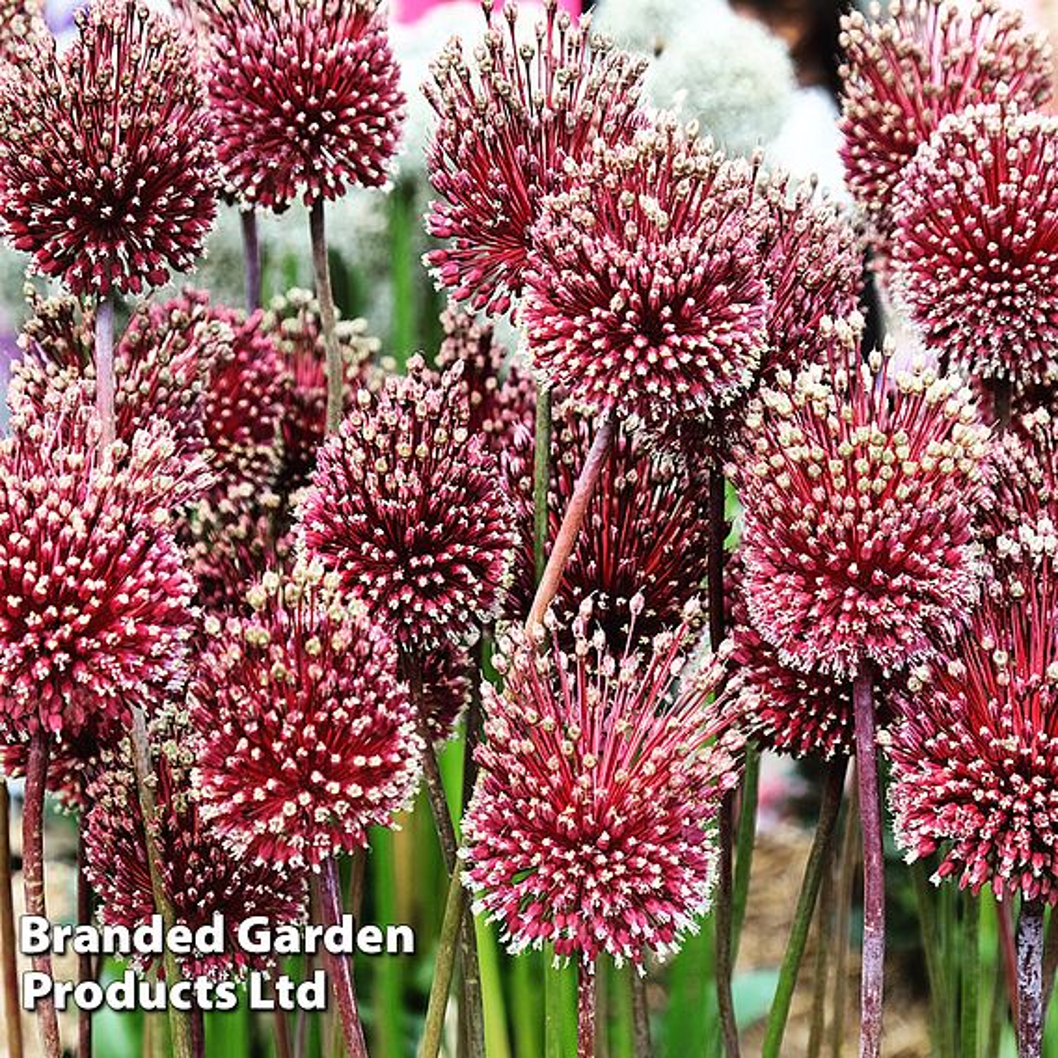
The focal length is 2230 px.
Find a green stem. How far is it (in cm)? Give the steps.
Position in the image: (807, 906)
Endpoints: (770, 1055), (844, 757)
Size in the image = sqrt((844 - 770)^2 + (1055 - 757)^2) = 307 px
Physical size ≈ 7.0 cm
Depth = focal length * physical size / size in the image = 2230 * 7.0 / 307 = 50.8 cm
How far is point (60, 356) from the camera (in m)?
0.55
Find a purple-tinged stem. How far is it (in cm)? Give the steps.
Position in the image: (326, 315)
Endpoints: (317, 200), (336, 431)
Size in the image = sqrt((336 - 317)^2 + (431 - 200)^2) = 232 px
Physical size ≈ 5.5 cm
Depth = focal length * physical size / size in the image = 2230 * 5.5 / 232 = 52.9 cm
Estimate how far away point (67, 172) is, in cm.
49.3
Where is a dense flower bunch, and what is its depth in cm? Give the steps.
Position in the image: (598, 798)
Endpoints: (583, 962), (636, 604)
Size in the image = sqrt((636 - 583)^2 + (962 - 604)^2) = 362 px
Physical size ≈ 7.4 cm
Depth = focal length * physical size / size in the image = 2230 * 7.4 / 362 = 45.6 cm
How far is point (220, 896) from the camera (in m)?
0.50
